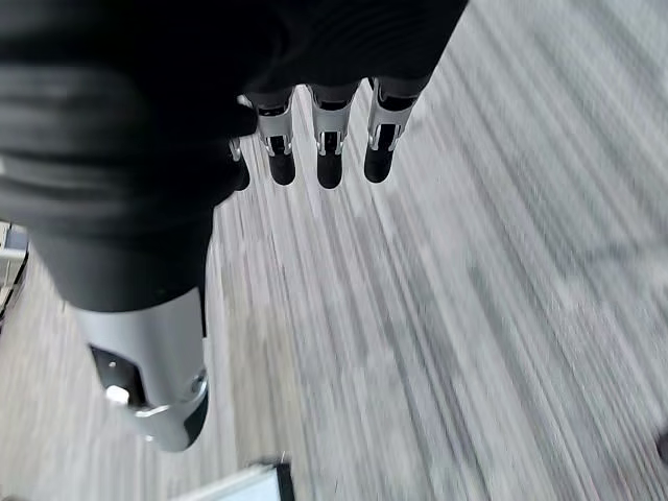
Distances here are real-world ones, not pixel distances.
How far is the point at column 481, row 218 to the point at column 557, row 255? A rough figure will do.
~14 centimeters.
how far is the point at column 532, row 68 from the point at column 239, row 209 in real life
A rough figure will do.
~91 centimeters.
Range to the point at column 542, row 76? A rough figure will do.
~56 centimeters.
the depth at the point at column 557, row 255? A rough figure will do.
~53 centimeters.
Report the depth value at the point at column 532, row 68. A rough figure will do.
~57 centimeters.
